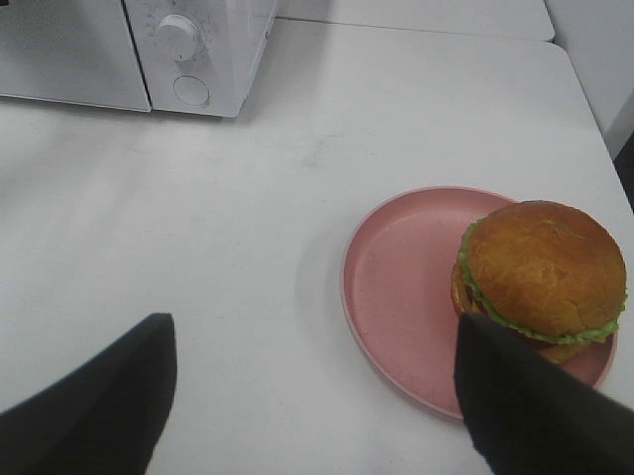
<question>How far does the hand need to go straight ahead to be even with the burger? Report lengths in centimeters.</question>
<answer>Roughly 17.3 cm.</answer>
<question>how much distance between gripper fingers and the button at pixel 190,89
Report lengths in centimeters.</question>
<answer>Roughly 43.2 cm.</answer>
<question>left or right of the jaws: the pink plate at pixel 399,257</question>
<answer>Right.</answer>
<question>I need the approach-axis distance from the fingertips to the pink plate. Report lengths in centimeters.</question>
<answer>Roughly 27.6 cm.</answer>
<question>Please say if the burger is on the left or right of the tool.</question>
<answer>Right.</answer>
